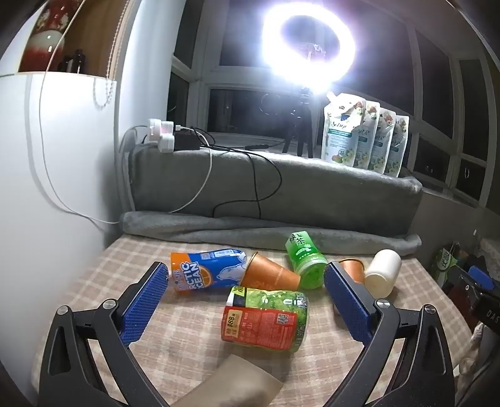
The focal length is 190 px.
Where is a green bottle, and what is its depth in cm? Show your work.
Position in the image: (308, 262)
Edges: (292, 266), (321, 253)
Span in the image = sqrt((321 - 292)^2 + (266 - 253)^2) = 32 px
Real span ≈ 5.5 cm
Depth = focal length * real span / span in the image = 190 * 5.5 / 32 = 32.7 cm
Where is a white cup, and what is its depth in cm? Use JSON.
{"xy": [381, 274], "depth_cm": 26.1}
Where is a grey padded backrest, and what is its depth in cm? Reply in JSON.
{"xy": [320, 194], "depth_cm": 42.0}
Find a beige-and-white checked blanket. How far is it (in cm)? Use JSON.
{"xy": [179, 349], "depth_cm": 18.8}
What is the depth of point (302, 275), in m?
0.302
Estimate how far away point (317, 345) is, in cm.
20.8
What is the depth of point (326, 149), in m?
0.521
